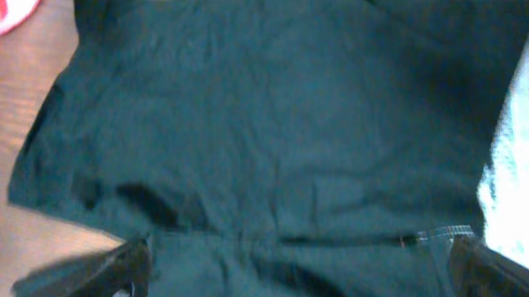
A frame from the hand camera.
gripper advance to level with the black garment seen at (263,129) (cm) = 22.3
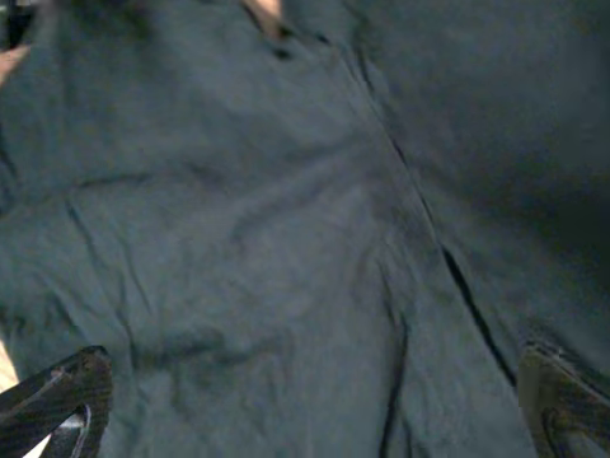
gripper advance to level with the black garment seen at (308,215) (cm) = 15.8
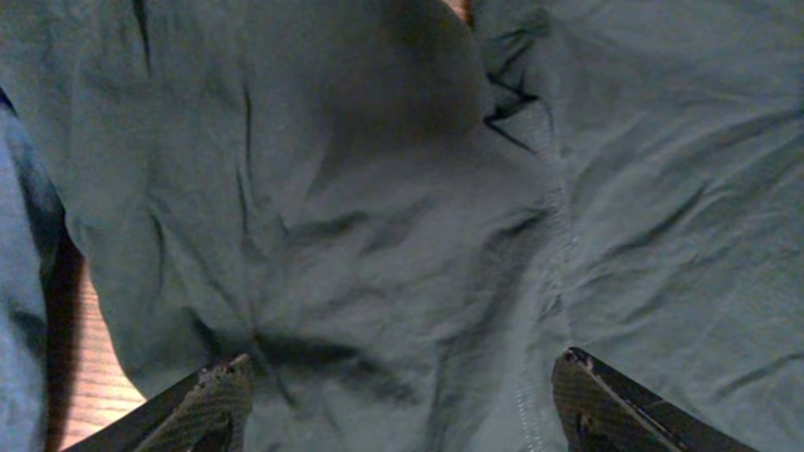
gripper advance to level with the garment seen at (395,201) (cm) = 16.6
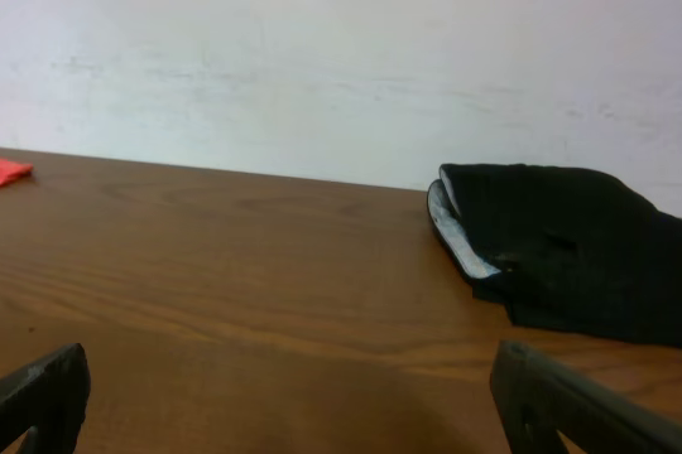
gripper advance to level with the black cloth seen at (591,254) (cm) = 28.4
